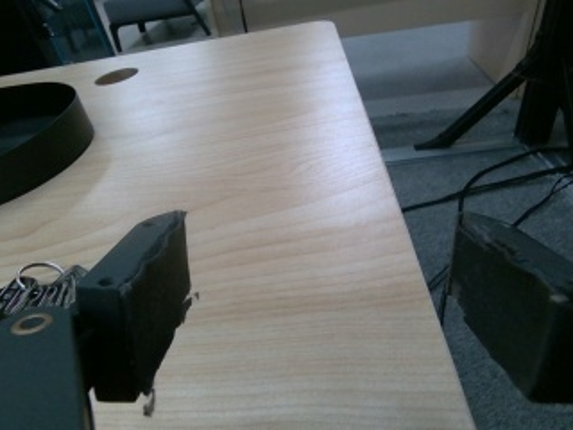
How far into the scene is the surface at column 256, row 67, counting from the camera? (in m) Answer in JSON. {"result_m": 0.38}
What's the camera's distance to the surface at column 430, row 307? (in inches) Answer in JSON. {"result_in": 6}
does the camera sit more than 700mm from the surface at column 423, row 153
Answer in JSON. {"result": true}
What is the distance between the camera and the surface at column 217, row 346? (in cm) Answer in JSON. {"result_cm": 15}
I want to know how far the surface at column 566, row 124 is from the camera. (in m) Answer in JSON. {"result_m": 1.16}
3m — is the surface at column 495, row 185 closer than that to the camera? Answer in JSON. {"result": true}
